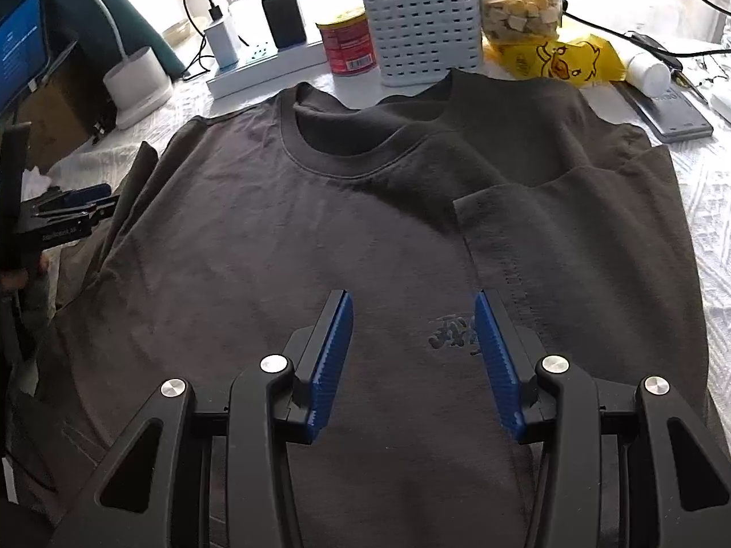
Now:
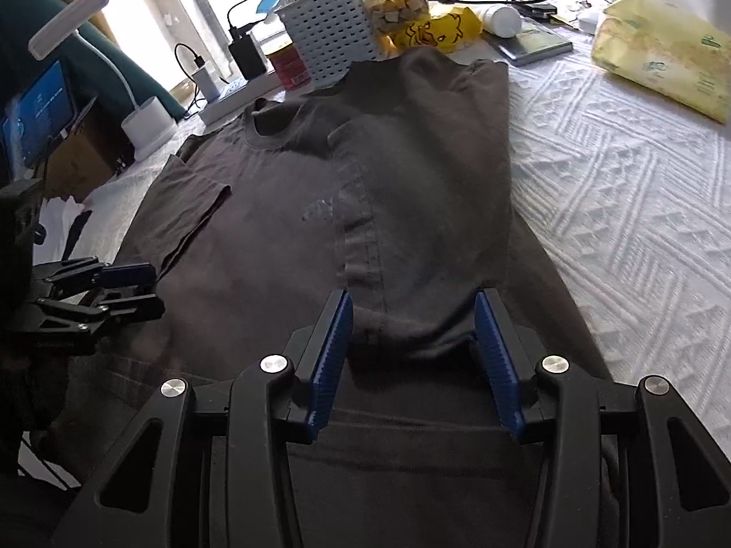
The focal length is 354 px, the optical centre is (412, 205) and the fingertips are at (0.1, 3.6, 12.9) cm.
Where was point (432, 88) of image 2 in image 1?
[590, 160]
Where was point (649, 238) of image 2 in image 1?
out of view
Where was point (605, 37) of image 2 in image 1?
out of view
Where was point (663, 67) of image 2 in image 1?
out of view
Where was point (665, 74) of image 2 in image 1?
out of view
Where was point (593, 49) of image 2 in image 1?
out of view
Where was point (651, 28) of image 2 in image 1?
out of view
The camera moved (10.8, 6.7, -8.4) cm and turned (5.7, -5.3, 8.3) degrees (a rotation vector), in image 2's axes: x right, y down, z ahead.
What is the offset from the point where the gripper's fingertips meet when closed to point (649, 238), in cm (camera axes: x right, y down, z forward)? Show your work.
In image 1: out of view, so can't triangulate
Estimated depth ~ 13.9 cm
Right of the camera ~ 11.2 cm
Down from the camera ~ 1.6 cm
Offset = (right, down, depth) - fingertips = (11.2, 1.6, 13.9) - (0.1, 3.6, 12.9) = (11.1, -2.0, 1.0) cm
Between the fingers? no
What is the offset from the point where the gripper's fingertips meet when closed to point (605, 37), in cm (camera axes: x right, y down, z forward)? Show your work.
In image 1: out of view, so can't triangulate
Estimated depth ~ 21.2 cm
Right of the camera ~ 14.3 cm
Down from the camera ~ -12.5 cm
Offset = (right, down, depth) - fingertips = (14.3, -12.5, 21.2) - (0.1, 3.6, 12.9) = (14.2, -16.1, 8.3) cm
Between the fingers? no
